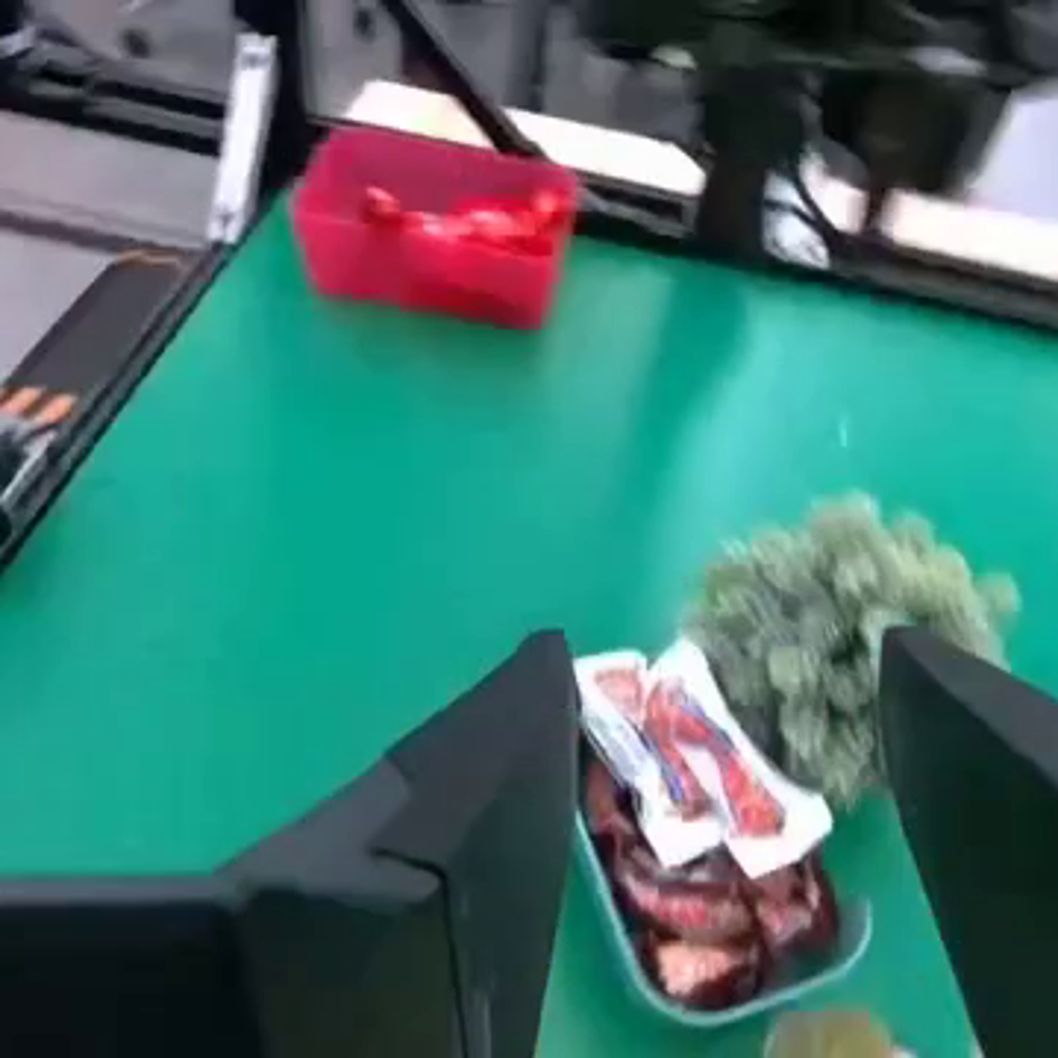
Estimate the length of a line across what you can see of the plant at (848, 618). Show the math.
Actual span ≈ 12.1 cm
Edges: (742, 721), (933, 538)
Span in pixels = √((933 - 742)² + (721 - 538)²) = 265 px
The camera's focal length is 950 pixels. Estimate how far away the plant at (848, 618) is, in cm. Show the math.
Depth = focal length · actual span / span in pixels = 950 · 12.1 / 265 = 43.4 cm
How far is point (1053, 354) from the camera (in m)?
0.79
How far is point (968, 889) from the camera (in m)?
0.08
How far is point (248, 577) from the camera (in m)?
0.51
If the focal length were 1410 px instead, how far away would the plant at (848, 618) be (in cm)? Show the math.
Depth = focal length · actual span / span in pixels = 1410 · 12.1 / 265 = 64.4 cm
